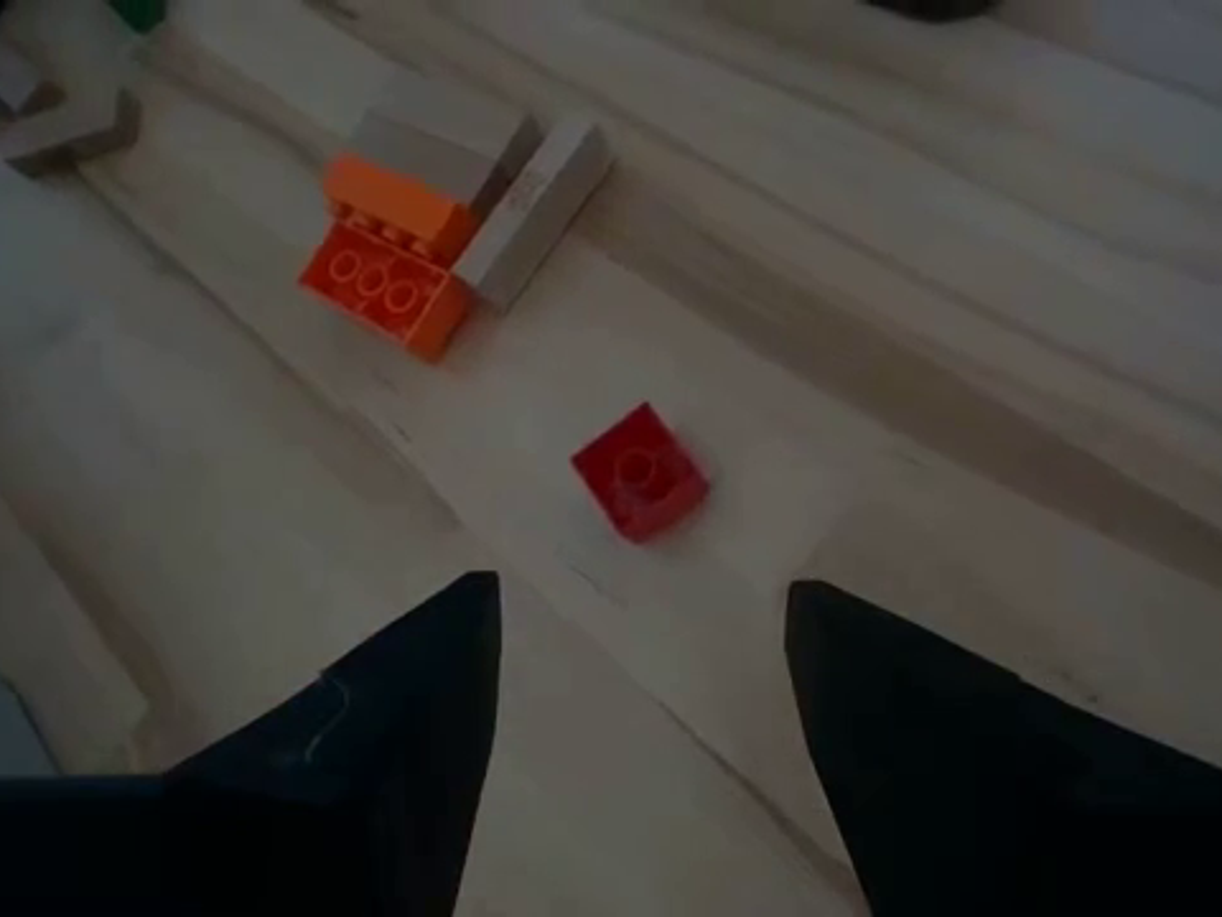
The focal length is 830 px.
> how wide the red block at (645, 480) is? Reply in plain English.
Around 3.1 cm, I'd say.
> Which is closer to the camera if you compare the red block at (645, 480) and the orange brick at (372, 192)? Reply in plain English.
Closer: the red block
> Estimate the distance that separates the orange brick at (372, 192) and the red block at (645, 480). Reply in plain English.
I get 16.1 cm.
